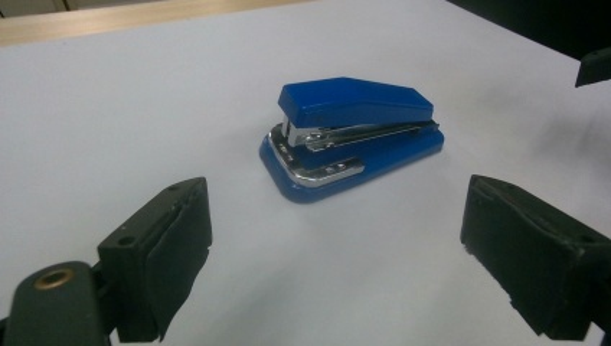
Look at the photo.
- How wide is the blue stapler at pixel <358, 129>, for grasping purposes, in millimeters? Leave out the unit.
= 70
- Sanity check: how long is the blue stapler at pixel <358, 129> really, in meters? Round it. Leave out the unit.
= 0.12
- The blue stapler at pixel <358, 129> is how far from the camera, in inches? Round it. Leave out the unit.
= 8
